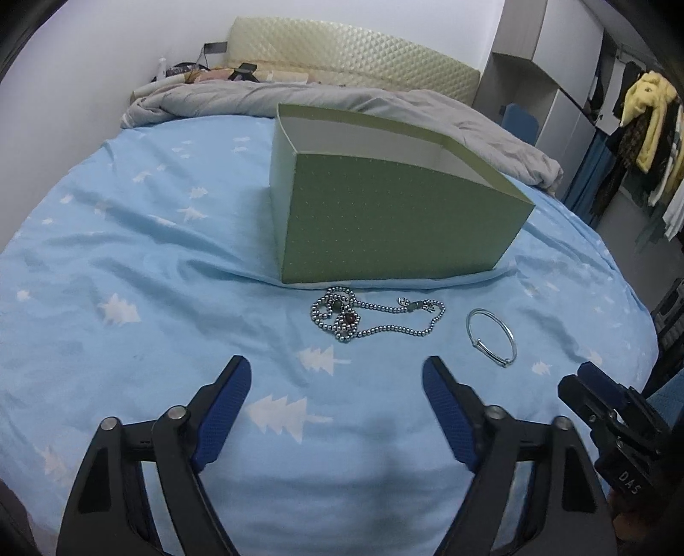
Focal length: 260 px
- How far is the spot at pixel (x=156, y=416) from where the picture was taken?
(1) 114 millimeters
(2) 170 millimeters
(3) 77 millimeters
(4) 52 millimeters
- (1) 114 millimeters
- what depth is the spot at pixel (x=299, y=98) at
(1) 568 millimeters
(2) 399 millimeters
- (1) 568 millimeters
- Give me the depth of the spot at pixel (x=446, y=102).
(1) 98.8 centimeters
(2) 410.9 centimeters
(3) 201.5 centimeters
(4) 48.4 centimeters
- (1) 98.8 centimeters
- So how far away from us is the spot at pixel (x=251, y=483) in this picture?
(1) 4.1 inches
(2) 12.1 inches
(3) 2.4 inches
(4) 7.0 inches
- (1) 4.1 inches
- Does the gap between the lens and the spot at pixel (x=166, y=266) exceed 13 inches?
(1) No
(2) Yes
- (1) No
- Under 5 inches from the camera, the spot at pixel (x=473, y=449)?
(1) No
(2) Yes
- (2) Yes
